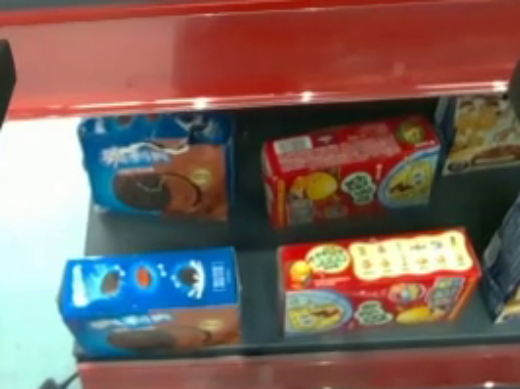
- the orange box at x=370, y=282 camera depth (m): 0.460
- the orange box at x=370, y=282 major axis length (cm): 14.4
